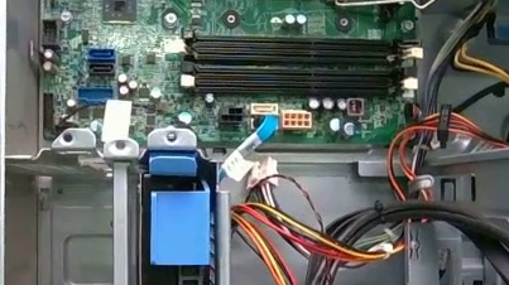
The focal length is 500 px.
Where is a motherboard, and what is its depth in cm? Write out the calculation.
Position in the image: (187, 9)
Edge pixels: (43, 8), (413, 8)
Size in pixels = 413 − 43 = 370 px
True size ≈ 24.5 cm
Distance = focal length × true size / size in pixels = 500 × 24.5 / 370 = 33.1 cm
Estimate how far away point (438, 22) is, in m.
0.350
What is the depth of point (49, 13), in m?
0.319
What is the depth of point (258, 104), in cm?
32.0
